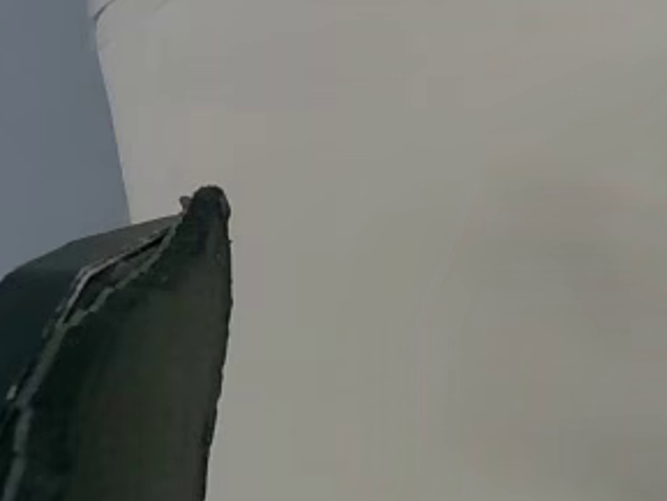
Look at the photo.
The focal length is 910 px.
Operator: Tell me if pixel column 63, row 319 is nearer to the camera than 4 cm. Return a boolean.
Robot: false
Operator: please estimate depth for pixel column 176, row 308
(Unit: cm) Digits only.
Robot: 8.2
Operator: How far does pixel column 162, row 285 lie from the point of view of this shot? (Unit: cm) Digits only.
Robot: 7.9
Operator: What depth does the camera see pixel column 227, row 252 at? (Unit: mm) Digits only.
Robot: 102
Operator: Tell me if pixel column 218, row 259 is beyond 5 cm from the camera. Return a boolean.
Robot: true
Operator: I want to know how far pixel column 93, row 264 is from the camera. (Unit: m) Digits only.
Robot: 0.076
